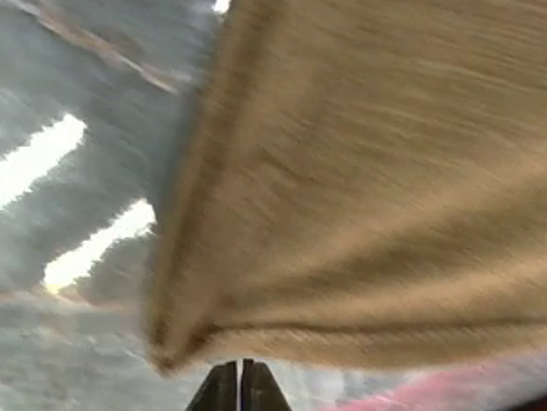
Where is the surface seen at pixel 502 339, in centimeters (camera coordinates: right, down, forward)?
(6.3, 3.7, 19.3)

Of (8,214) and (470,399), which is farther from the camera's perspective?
(470,399)

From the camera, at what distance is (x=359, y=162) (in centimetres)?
11.3

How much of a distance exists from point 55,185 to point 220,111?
0.026 m

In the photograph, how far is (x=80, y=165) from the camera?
0.323 feet

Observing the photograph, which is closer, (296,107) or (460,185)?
(296,107)

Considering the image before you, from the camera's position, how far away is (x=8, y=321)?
13.3 centimetres

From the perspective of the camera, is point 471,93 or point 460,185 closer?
point 471,93

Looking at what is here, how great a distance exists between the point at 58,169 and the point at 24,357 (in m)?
0.067

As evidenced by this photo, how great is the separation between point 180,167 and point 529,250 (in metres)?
0.087

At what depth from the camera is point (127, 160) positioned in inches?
3.94

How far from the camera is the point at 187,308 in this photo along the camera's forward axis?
0.462ft

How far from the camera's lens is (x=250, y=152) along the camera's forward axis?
104mm

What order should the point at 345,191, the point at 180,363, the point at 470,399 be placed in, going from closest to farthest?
1. the point at 345,191
2. the point at 180,363
3. the point at 470,399

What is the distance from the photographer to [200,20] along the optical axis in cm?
8.2

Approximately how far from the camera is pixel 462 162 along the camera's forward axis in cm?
12.0

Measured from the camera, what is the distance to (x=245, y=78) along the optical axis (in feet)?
0.299

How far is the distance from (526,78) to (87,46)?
0.061 meters

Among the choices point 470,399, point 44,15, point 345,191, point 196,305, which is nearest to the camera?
point 44,15

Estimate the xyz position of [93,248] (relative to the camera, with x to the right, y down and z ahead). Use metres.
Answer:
(-0.030, 0.007, 0.118)

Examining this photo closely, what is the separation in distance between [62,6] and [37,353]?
0.093m

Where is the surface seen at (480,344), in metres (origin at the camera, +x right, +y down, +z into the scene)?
(0.057, 0.038, 0.193)

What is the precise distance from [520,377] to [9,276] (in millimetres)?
200
